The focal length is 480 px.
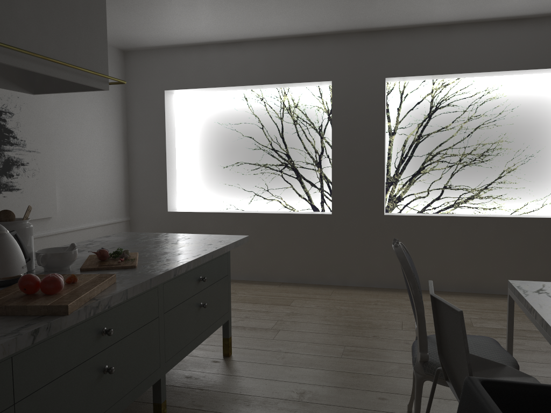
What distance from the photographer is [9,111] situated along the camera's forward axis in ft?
11.6

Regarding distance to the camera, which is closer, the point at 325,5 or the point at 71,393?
the point at 71,393

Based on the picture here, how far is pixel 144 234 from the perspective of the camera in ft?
9.90

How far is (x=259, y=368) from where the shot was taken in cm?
270

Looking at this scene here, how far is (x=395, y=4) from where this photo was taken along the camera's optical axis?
364 cm

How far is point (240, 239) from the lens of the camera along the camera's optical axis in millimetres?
2769

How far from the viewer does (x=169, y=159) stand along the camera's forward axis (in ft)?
16.6

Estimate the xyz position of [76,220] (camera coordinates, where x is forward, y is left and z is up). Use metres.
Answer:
(4.32, 1.80, -0.13)

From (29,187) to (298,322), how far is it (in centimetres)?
232

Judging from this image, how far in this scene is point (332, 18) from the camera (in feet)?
13.0

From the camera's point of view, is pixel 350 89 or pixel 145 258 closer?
pixel 145 258

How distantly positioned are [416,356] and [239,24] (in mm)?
3215

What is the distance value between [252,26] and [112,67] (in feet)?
5.21

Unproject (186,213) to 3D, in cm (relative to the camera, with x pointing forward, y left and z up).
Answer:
(498, 92, -7)

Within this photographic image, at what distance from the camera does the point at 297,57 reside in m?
4.55

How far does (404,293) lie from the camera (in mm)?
4289

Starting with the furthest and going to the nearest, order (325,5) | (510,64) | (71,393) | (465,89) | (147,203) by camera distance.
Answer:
(147,203), (465,89), (510,64), (325,5), (71,393)

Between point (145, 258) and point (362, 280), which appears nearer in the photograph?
point (145, 258)

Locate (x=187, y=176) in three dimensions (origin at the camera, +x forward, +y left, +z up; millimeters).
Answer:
(5391, 994, 337)

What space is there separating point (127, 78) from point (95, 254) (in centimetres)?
330

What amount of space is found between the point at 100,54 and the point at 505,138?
3.81 meters

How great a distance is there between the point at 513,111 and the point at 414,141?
0.92m

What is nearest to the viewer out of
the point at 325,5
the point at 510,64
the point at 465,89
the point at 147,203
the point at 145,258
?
the point at 145,258
